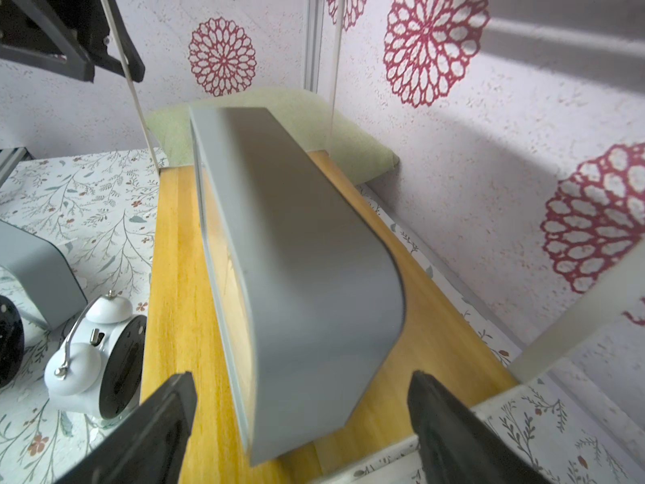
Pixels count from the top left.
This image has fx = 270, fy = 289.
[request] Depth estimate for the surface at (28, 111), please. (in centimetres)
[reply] 56.3 cm.
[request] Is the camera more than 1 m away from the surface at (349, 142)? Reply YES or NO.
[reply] NO.
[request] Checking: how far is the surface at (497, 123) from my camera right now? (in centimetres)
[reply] 38.1 cm.
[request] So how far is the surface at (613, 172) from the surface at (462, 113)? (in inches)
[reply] 7.5 in.
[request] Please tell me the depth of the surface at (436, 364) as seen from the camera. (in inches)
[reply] 6.5 in.
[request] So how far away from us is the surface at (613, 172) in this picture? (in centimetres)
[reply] 29.5 cm.
